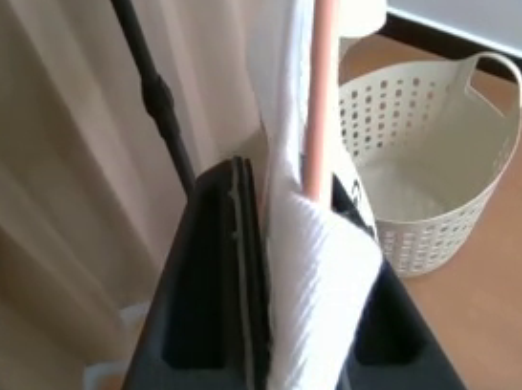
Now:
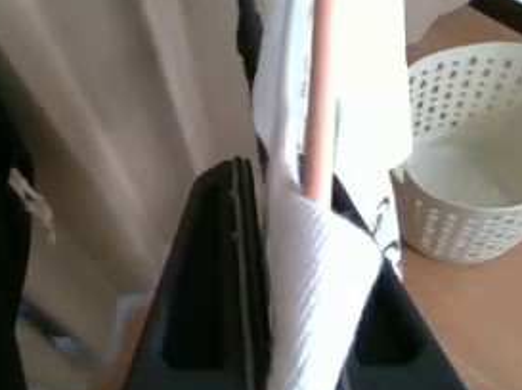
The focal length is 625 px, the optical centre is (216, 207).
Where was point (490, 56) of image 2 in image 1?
[399, 77]
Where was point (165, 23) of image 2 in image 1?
[79, 96]
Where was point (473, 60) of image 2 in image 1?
[383, 83]
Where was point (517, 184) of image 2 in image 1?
[448, 192]
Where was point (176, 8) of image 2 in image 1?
[88, 80]
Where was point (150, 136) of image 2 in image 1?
[84, 206]
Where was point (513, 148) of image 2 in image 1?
[437, 159]
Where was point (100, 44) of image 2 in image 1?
[18, 126]
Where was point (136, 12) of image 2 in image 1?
[48, 90]
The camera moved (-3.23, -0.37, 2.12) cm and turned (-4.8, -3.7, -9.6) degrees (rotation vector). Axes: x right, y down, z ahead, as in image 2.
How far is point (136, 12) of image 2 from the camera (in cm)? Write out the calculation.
Same point in image 1: (48, 90)
Lens distortion: small
With the camera's turn undone = (48, 90) rotated by (4.8, 3.7, 9.6) degrees = (114, 14)
Disparity in x = 114 - 136 = -22 px
Pixels from centre = 114 - 216 = -102 px
Depth = (focal length * move right - pixels from centre * move ahead) / disparity = (625 * (-3.23) - (-102) * 2.12) / (-22) = (-2018.75 - (-216.24)) / (-22) = -1802.51 / (-22) = 81.9 cm
